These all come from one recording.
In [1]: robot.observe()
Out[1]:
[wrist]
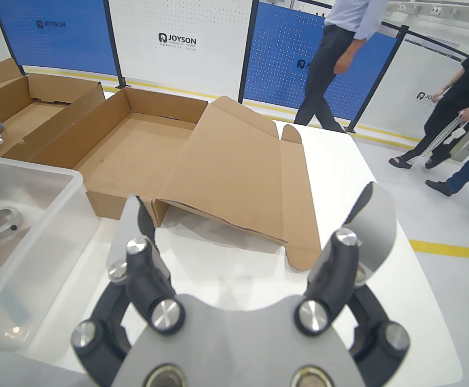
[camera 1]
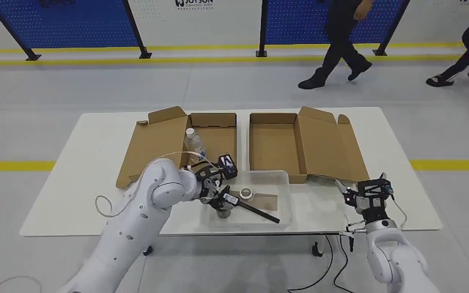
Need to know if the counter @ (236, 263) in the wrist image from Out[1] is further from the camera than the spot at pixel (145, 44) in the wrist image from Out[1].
no
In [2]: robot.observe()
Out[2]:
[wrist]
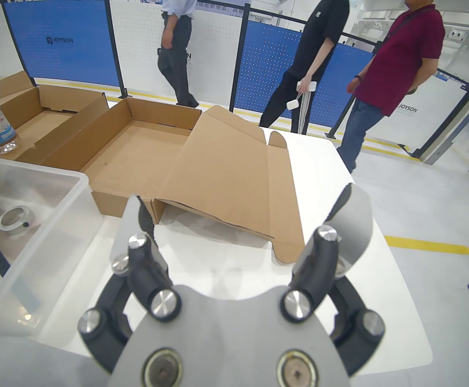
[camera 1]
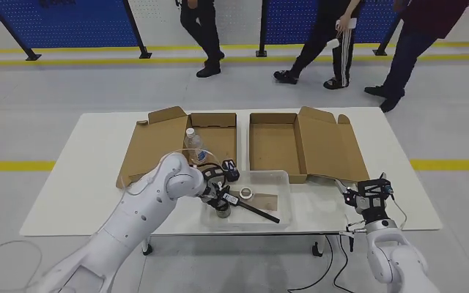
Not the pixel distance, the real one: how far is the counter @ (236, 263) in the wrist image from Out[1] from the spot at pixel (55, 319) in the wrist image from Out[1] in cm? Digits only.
22.6
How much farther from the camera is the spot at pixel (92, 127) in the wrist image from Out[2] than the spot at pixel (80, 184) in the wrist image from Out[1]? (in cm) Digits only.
13.8
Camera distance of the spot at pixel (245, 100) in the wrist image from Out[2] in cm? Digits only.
229.8
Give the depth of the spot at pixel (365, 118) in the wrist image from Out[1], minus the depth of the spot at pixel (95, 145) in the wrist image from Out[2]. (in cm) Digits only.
189.5
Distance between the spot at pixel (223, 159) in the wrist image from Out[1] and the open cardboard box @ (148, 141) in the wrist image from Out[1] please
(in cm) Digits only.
20.1
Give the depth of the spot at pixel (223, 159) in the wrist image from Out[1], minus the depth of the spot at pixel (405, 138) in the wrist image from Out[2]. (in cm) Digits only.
-203.8
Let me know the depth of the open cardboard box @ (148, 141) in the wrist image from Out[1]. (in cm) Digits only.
43.7
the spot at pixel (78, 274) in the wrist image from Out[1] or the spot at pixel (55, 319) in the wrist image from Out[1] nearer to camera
spot at pixel (55, 319) in the wrist image from Out[1]
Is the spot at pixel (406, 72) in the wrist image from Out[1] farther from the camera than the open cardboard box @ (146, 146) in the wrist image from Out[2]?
yes
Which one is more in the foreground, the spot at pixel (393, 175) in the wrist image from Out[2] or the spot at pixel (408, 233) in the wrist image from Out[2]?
spot at pixel (408, 233) in the wrist image from Out[2]
